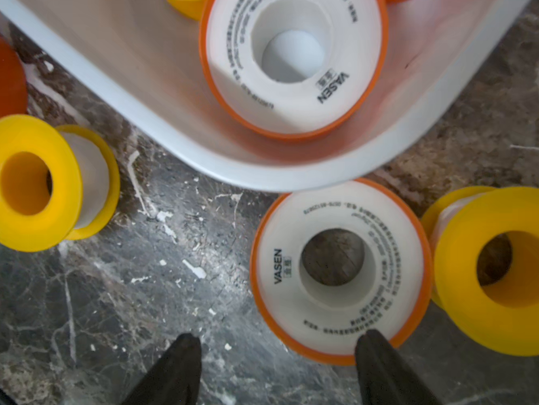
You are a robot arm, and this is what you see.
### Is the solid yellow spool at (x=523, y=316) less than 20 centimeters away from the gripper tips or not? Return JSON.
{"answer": true}

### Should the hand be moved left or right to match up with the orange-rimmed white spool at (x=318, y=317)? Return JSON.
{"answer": "right"}

